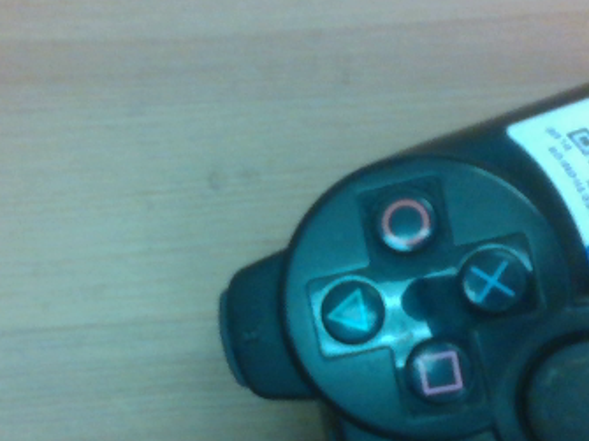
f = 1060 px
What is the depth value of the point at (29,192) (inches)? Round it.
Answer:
8
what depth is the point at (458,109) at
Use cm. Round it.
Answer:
21
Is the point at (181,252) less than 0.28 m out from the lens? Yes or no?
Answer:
Yes.
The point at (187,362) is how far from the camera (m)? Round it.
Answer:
0.20
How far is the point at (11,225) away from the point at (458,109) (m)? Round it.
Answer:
0.09
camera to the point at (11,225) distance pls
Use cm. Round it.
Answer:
20
